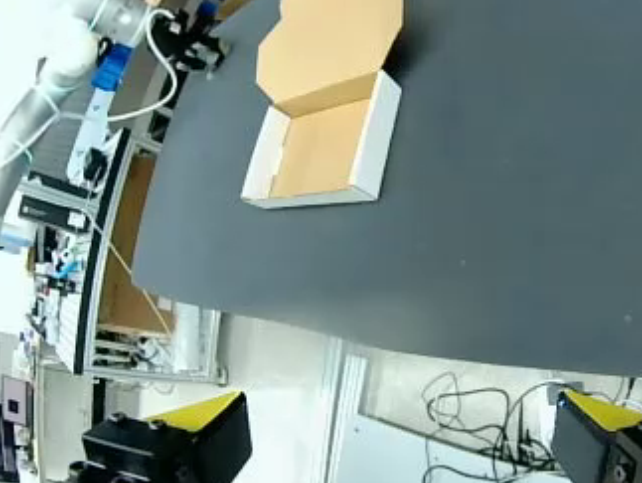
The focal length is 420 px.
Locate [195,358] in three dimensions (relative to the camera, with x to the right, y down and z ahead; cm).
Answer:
(-58.4, 51.7, 179.7)

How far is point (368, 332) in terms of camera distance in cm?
39.9

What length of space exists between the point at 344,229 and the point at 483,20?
28.3cm

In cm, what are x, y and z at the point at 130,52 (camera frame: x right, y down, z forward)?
(-118.0, -109.6, 212.7)

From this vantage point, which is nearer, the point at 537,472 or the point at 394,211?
the point at 394,211

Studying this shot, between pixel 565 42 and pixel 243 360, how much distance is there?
5.644ft

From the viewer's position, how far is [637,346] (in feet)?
0.74

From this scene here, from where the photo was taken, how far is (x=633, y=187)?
25.1 centimetres

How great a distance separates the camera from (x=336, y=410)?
4.307 feet

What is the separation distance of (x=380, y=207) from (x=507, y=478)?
0.81m

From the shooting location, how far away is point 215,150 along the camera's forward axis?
2.445 feet

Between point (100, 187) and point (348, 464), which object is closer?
point (348, 464)

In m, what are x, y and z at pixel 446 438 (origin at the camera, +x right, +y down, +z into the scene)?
(0.328, 0.547, 1.031)

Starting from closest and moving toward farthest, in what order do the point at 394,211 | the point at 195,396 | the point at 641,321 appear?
the point at 641,321 → the point at 394,211 → the point at 195,396

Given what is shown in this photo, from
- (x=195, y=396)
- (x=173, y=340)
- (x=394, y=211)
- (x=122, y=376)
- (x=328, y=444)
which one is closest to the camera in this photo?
(x=394, y=211)

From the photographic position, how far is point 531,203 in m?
0.31

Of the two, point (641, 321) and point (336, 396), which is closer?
point (641, 321)

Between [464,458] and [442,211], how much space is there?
2.734 ft

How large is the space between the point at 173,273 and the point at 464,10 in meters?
0.63

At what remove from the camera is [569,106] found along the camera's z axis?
30.4cm

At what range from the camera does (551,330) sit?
275mm

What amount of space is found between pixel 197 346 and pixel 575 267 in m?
1.77

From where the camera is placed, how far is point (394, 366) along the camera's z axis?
3.999 feet
